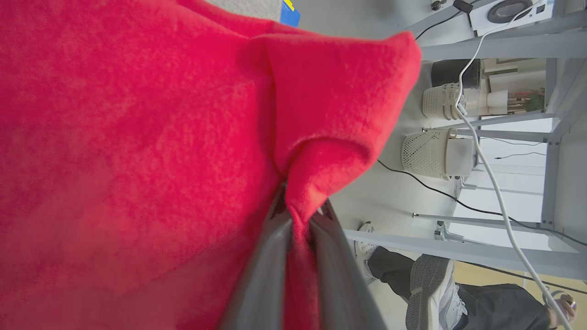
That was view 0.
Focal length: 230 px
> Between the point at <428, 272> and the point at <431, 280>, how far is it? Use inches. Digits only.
1.0
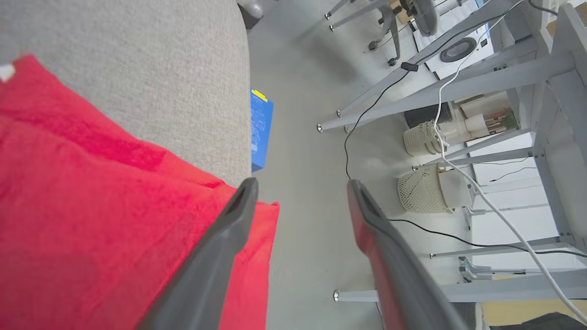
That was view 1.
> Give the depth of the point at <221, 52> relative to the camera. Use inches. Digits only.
10.1
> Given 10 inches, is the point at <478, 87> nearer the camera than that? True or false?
False.
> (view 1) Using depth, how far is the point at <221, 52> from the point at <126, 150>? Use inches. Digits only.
6.6
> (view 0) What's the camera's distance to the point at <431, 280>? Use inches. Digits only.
28.0
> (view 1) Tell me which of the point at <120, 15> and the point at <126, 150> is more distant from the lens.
point at <120, 15>
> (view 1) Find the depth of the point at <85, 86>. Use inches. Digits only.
5.6
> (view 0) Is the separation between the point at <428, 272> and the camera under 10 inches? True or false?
False.
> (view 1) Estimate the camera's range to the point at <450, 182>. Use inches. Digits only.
47.7
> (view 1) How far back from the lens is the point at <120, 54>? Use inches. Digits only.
6.5
